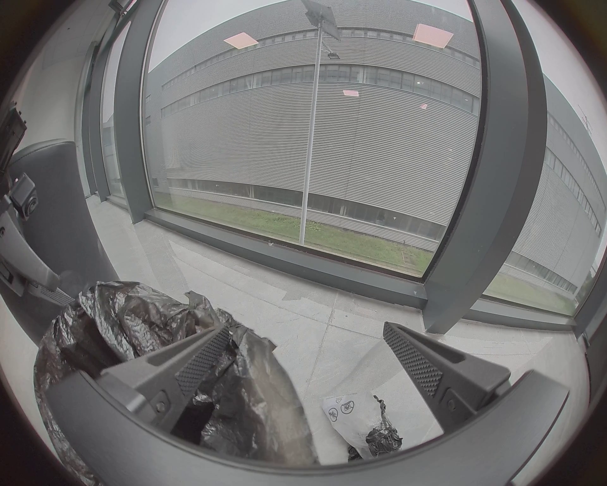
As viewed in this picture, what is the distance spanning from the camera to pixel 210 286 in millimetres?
431

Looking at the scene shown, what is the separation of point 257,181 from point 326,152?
23.1 cm

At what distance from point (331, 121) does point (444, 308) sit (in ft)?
1.717

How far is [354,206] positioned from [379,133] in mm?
194

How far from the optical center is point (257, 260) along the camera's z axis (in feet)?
1.722

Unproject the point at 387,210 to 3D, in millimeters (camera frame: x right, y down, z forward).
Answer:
(222, -87, 399)

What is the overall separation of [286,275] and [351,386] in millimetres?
337

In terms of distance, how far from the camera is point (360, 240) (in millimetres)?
466

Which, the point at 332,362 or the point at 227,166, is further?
the point at 227,166

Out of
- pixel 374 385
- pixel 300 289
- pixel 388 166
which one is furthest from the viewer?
pixel 300 289

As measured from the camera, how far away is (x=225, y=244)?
1.823 feet

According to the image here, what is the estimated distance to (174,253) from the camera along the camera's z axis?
0.534 m

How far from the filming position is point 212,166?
20.56 inches

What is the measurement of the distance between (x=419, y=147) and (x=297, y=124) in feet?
1.022

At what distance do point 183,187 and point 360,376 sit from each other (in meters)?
0.918

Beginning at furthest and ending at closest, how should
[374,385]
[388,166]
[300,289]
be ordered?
[300,289]
[388,166]
[374,385]

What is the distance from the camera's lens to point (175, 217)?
0.690m

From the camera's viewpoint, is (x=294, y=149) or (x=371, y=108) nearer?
(x=371, y=108)

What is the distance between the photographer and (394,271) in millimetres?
456

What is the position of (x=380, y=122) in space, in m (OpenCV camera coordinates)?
(0.180, -0.282, 0.308)

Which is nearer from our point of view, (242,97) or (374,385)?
(374,385)

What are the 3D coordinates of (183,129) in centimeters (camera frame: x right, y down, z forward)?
(-48.0, -46.0, 48.3)

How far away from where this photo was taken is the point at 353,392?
0.235 meters
